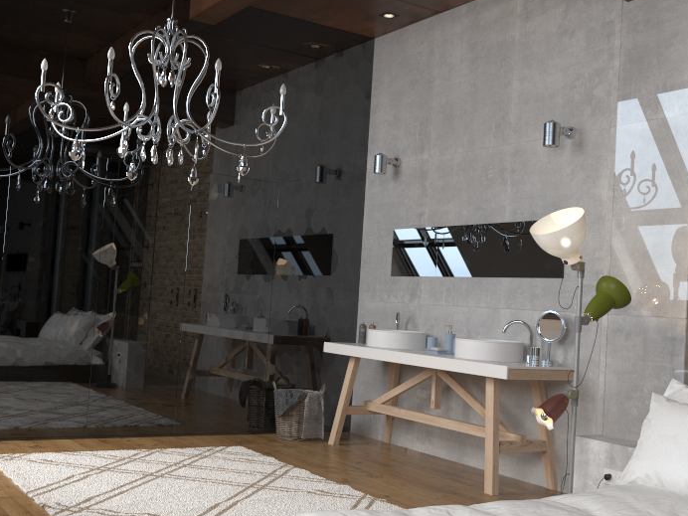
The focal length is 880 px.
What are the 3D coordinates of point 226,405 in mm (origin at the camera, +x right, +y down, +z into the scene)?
(-909, 1135, 6791)

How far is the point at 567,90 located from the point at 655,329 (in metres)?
2.03

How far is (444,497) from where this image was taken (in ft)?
16.5

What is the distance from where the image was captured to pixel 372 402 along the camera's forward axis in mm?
6713

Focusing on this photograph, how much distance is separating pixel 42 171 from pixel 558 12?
3638 mm

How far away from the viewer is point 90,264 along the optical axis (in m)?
6.23

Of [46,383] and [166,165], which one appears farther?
[166,165]

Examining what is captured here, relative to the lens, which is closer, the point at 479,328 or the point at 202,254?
the point at 479,328

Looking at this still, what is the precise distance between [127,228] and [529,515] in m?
4.23

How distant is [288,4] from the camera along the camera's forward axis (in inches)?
270

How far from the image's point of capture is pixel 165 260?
21.4 ft

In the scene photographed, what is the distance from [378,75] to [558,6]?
203 cm

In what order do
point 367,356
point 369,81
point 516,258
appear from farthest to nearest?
point 369,81
point 367,356
point 516,258

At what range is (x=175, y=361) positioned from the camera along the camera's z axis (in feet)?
21.5

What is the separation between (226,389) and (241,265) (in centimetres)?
96

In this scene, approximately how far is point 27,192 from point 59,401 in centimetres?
146

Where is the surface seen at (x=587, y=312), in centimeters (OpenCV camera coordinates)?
(115, 26, 418)

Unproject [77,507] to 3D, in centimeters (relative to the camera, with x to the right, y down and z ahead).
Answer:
(-127, 119, 419)

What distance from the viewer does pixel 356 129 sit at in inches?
294

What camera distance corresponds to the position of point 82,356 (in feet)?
20.3

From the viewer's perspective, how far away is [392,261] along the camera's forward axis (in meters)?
7.10

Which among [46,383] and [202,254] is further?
[202,254]

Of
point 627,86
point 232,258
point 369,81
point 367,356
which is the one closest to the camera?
point 627,86
